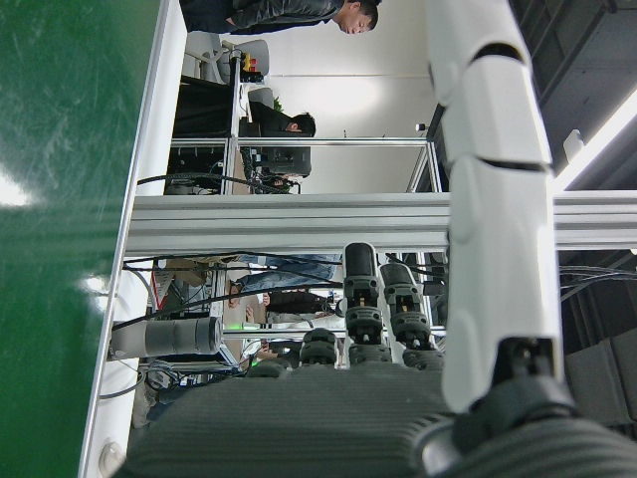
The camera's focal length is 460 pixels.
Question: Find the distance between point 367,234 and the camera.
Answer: about 18.7 inches

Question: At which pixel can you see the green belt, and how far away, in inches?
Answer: 60,199, 9.2 inches

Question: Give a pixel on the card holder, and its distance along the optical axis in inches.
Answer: no card holder in this image

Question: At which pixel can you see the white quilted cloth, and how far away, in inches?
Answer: not found

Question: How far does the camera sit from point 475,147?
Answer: about 3.0 inches

